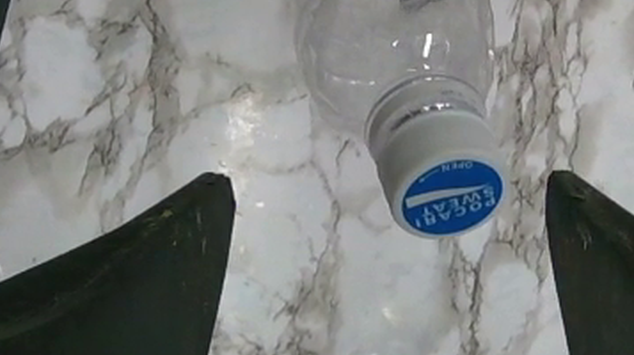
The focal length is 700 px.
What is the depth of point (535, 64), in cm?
45.2
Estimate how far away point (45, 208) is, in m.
0.369
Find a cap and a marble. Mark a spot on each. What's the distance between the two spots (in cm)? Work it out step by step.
Cap: pixel (439, 164), depth ≈ 15.6 cm
Marble: pixel (144, 75), depth ≈ 37.4 cm
Gap across the image ≈ 15.3 cm
Depth gap = 37.4 − 15.6 = 21.8 cm
Total distance = √(gap across the image² + depth gap²) = √(15.3² + 21.8²) = 26.6 cm
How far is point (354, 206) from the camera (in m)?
0.427
